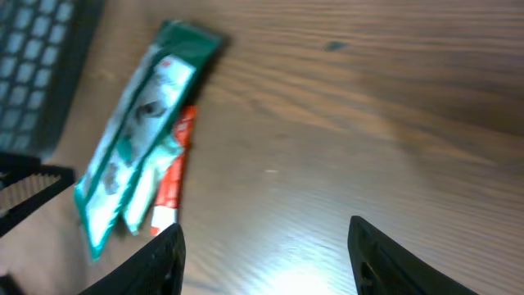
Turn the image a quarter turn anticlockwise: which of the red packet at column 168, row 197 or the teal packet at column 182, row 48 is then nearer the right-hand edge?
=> The red packet.
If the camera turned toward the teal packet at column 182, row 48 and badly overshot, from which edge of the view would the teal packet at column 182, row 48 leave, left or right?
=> Right.
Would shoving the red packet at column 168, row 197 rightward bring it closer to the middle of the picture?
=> Yes.
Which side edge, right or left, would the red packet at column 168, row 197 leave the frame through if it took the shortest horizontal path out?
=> Left.
